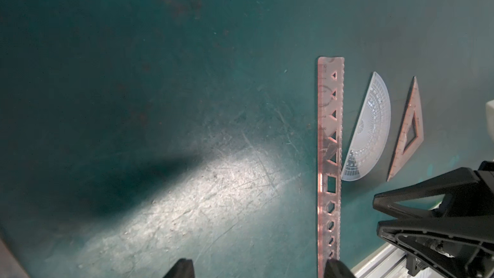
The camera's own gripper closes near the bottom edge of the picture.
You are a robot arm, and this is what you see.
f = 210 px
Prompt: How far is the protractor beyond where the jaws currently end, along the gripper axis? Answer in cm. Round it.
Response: 15 centimeters

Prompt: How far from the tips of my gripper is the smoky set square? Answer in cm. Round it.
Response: 26 centimeters

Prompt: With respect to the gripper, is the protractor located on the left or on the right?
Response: right

